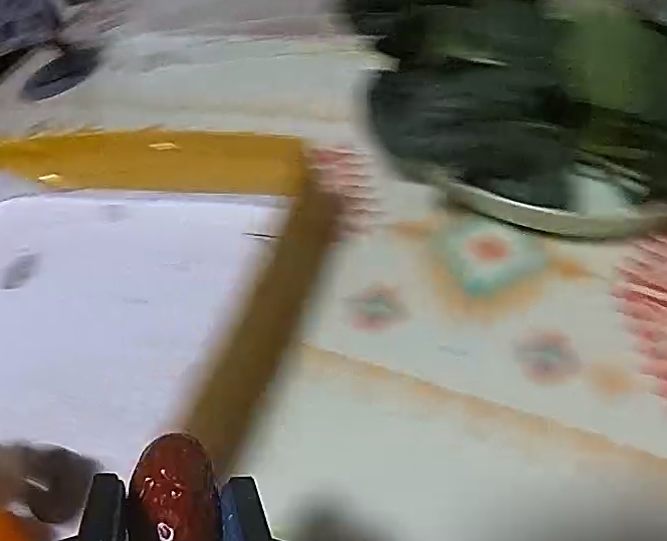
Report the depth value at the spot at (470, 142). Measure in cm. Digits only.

23.9

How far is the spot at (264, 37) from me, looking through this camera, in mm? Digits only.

425

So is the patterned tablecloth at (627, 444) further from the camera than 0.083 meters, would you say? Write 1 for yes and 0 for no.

1

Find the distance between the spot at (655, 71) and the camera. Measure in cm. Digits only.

22.3

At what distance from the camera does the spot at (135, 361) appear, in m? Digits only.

0.244

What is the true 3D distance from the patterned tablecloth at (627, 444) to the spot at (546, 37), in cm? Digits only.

16.4

